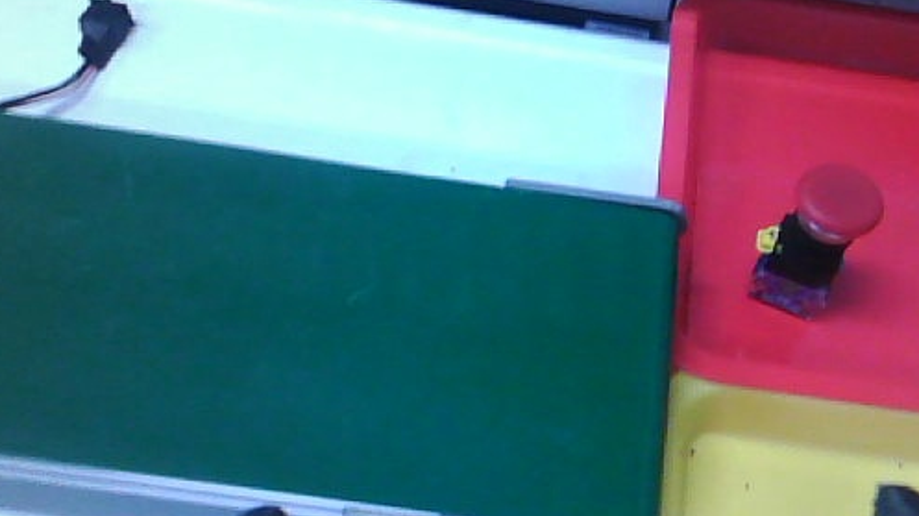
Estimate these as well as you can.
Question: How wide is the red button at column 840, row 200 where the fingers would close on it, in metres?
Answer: around 0.036 m

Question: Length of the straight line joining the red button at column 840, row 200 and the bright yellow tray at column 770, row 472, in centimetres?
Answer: around 12.3 cm

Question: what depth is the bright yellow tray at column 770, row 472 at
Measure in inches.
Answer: around 16.0 in

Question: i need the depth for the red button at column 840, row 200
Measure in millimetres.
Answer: around 388 mm

